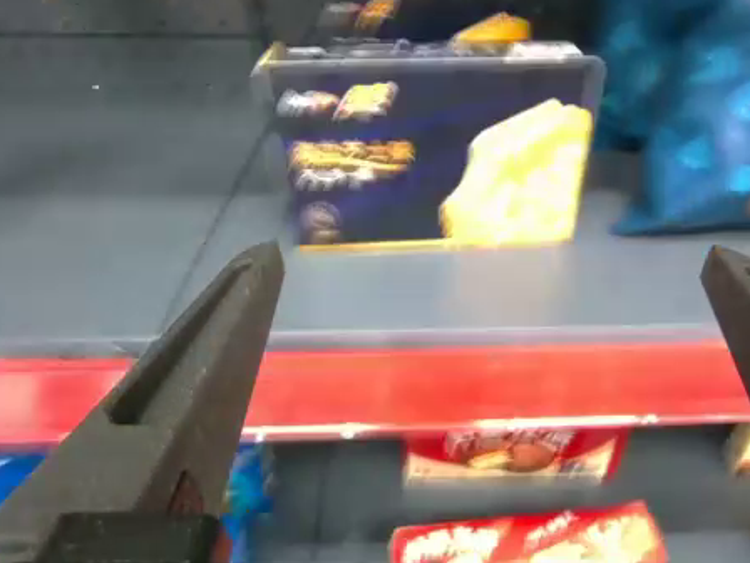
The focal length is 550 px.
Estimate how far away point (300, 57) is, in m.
0.256
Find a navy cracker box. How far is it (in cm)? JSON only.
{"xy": [429, 141], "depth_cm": 27.7}
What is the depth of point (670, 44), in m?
0.341
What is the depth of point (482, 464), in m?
0.649
